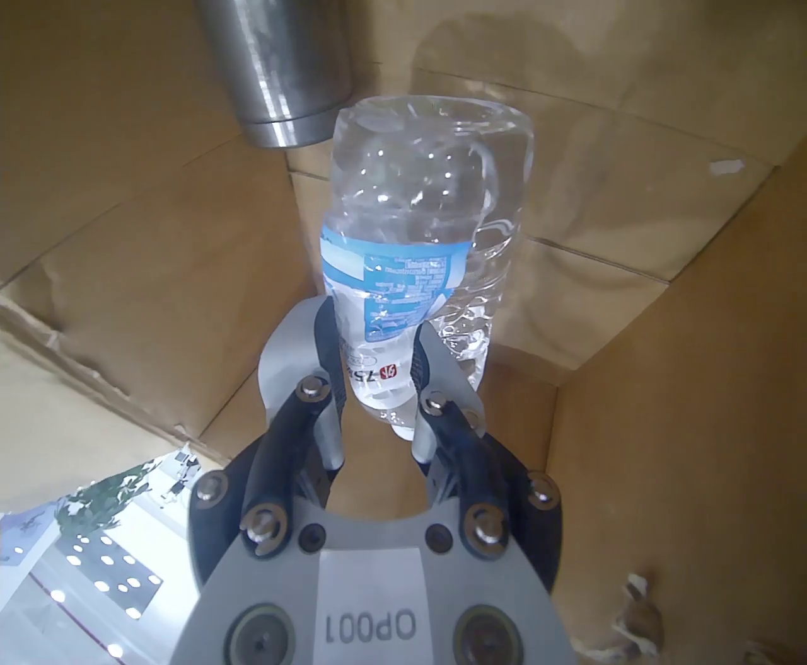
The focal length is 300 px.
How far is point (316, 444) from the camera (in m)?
0.08
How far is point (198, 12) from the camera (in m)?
0.10
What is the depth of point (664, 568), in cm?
8.7
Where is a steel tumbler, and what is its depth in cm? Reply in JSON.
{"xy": [283, 64], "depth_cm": 10.3}
